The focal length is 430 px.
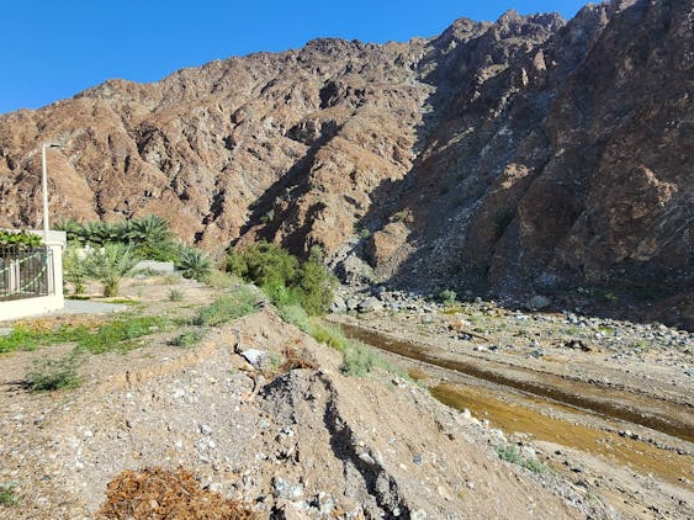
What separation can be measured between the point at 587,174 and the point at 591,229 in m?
5.51

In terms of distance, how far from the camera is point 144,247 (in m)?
21.4

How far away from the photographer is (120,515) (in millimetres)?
3445

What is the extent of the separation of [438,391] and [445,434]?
573cm

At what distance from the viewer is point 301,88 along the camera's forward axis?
61.3m

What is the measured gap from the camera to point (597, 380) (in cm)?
1188

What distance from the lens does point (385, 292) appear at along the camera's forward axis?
2782cm

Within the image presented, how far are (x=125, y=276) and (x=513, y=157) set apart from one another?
1135 inches

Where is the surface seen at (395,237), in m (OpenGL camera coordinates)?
(3.89, 1.80, -33.34)

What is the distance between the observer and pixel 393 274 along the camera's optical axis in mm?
30805

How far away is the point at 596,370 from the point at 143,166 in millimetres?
47656

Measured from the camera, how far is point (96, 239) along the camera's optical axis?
67.8 ft

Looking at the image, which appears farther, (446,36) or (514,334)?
(446,36)

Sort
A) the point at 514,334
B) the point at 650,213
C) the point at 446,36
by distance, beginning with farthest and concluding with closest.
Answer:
the point at 446,36 → the point at 650,213 → the point at 514,334

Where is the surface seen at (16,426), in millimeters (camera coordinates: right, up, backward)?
(-3003, -1533, -4226)

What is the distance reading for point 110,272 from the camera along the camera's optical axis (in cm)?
1193

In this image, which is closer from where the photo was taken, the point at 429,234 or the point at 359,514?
the point at 359,514

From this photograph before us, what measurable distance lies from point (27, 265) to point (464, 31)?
84061mm

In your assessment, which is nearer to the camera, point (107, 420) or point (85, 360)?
point (107, 420)

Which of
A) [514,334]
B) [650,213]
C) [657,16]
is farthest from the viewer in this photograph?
[657,16]

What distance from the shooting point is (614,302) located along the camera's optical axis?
1859 centimetres

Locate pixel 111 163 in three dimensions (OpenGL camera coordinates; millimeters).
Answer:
(-24573, 10222, -47648)

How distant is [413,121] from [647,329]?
43545 millimetres
